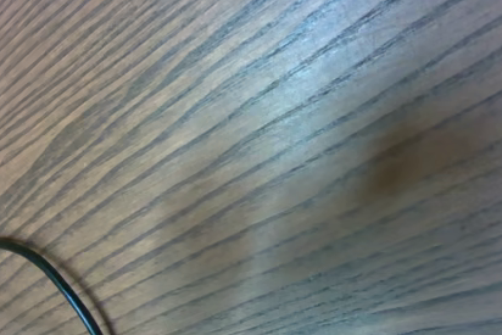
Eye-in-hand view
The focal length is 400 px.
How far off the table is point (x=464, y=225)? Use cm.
0.0
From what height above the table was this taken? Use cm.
14.4
